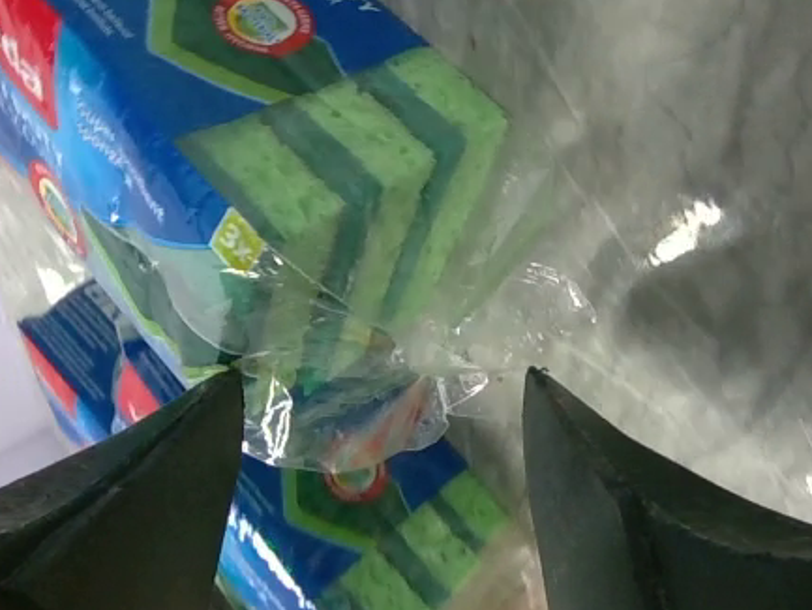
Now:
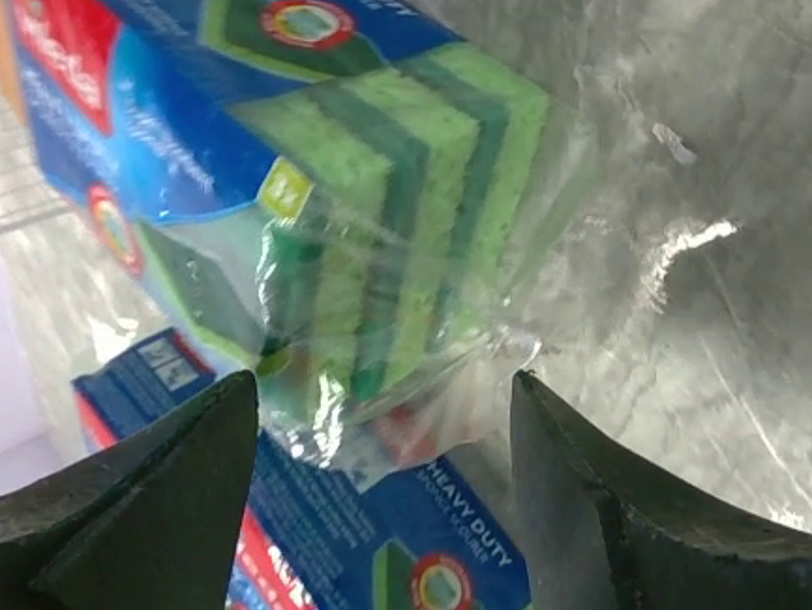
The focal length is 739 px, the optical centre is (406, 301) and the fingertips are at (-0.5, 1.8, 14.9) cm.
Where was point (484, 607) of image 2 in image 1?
[400, 484]
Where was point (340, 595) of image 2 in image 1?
[250, 480]
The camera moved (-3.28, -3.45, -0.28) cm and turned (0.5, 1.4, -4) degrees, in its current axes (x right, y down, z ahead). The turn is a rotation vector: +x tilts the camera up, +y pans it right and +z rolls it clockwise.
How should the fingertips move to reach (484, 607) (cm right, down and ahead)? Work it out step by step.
Match in image 1: (400, 484)
Lens distortion: small
Without the rotation = (400, 484) rotated by (-0.5, -1.4, 4) degrees = (369, 489)
Shift in y = 489 - 607 = -118 px
Pixels from centre = 489 - 301 = 188 px
Depth = (focal length * move down - pixels from centre * move ahead) / shift = (739 * (-3.45) - 188 * (-0.28)) / (-118) = (-2549.55 - (-52.64)) / (-118) = -2496.91 / (-118) = 21.2 cm
Right of the camera = (x - centre x) * depth / focal length = (484 - 406) * 21.2 / 739 = 2.2 cm
Down from the camera = (y - centre y) * depth / focal length = (607 - 301) * 21.2 / 739 = 8.8 cm
Offset = (right, down, depth) - fingertips = (2.2, 8.8, 21.2) - (-0.5, 1.8, 14.9) = (2.7, 7.0, 6.3) cm
Between the fingers? no
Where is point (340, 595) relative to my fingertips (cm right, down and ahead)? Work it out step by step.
Match in image 1: (250, 480)
Lens distortion: small
Without the rotation = (250, 480) rotated by (-0.5, -1.4, 4) degrees = (218, 476)
Shift in x = 218 - 340 = -122 px
Pixels from centre = 218 - 406 = -188 px
Depth = (focal length * move right - pixels from centre * move ahead) / shift = (739 * (-3.28) - (-188) * (-0.28)) / (-122) = (-2423.92 - 52.64) / (-122) = -2476.56 / (-122) = 20.3 cm
Right of the camera = (x - centre x) * depth / focal length = (340 - 406) * 20.3 / 739 = -1.8 cm
Down from the camera = (y - centre y) * depth / focal length = (595 - 301) * 20.3 / 739 = 8.1 cm
Offset = (right, down, depth) - fingertips = (-1.8, 8.1, 20.3) - (-0.5, 1.8, 14.9) = (-1.3, 6.3, 5.4) cm
Between the fingers? no
